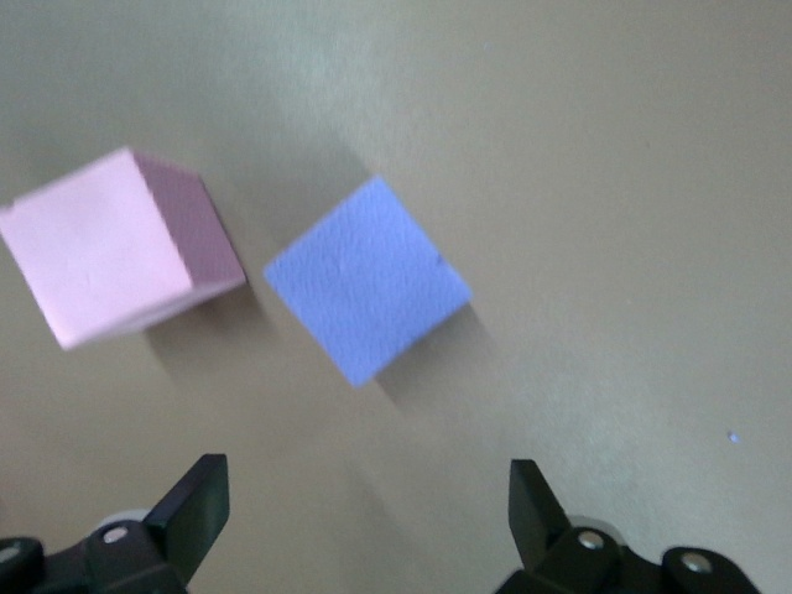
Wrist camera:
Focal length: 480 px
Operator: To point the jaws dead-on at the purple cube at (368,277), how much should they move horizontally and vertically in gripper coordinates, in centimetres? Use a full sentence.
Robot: It's 0.2 centimetres to the left and 7.0 centimetres up in the gripper's frame.
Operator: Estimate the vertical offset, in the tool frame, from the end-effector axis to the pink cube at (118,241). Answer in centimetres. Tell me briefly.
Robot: The gripper should go 8.4 centimetres up.
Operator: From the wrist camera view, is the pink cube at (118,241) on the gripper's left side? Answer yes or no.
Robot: yes
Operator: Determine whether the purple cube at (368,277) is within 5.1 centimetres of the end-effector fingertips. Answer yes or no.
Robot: no
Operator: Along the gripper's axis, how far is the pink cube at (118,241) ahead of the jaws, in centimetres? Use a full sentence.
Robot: For the fingertips to be even with the pink cube at (118,241), the arm must advance 3.1 centimetres.
